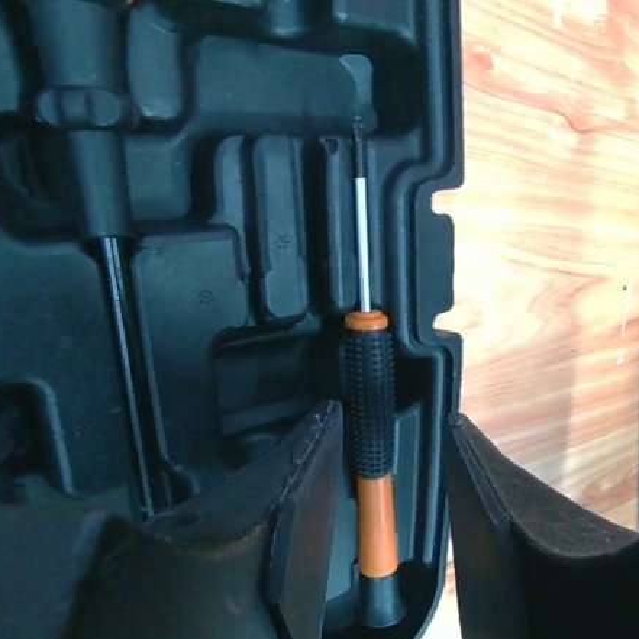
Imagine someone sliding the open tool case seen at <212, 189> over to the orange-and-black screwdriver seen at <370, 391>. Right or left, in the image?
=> right
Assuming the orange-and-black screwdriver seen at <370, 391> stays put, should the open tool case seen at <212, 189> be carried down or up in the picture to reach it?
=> down
